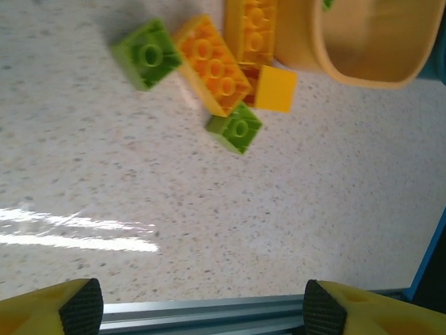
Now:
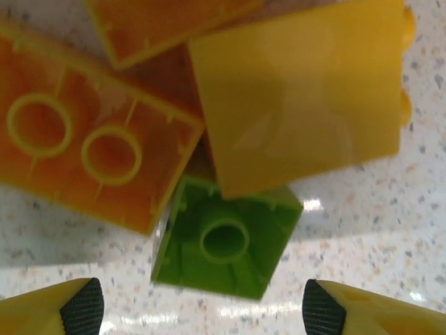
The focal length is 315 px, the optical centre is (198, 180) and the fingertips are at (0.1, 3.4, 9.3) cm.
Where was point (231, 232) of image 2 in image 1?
[243, 127]
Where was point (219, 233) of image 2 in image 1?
[240, 125]
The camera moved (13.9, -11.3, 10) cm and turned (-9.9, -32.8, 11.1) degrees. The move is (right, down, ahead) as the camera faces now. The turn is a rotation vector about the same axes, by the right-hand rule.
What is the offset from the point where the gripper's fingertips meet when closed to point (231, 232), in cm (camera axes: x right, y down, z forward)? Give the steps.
In image 1: (243, 127)
Lens distortion: small
Without the rotation = (243, 127) rotated by (9.9, 32.8, -11.1) degrees = (456, 9)
Shift in x = 456 - 231 = 225 px
Pixels from centre = 456 - 198 = 258 px
Depth = (focal length * move right - pixels from centre * move ahead) / shift = (315 * 13.9 - 258 * 10) / 225 = (4378.5 - 2580) / 225 = 1798.5 / 225 = 8.0 cm
Right of the camera = (x - centre x) * depth / focal length = (231 - 198) * 8.0 / 315 = 0.8 cm
Down from the camera = (y - centre y) * depth / focal length = (232 - 180) * 8.0 / 315 = 1.3 cm
Offset = (right, down, depth) - fingertips = (0.8, 1.3, 8.0) - (0.1, 3.4, 9.3) = (0.7, -2.1, -1.3) cm
If I closed now, would that point be between the fingertips? no
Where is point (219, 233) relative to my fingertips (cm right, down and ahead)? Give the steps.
In image 1: (240, 125)
Lens distortion: small
Without the rotation = (240, 125) rotated by (9.9, 32.8, -11.1) degrees = (451, 8)
Shift in x = 451 - 219 = 232 px
Pixels from centre = 451 - 198 = 253 px
Depth = (focal length * move right - pixels from centre * move ahead) / shift = (315 * 13.9 - 253 * 10) / 232 = (4378.5 - 2530) / 232 = 1848.5 / 232 = 8.0 cm
Right of the camera = (x - centre x) * depth / focal length = (219 - 198) * 8.0 / 315 = 0.5 cm
Down from the camera = (y - centre y) * depth / focal length = (233 - 180) * 8.0 / 315 = 1.3 cm
Offset = (right, down, depth) - fingertips = (0.5, 1.3, 8.0) - (0.1, 3.4, 9.3) = (0.4, -2.1, -1.3) cm
If I closed now, would that point be between the fingertips? no
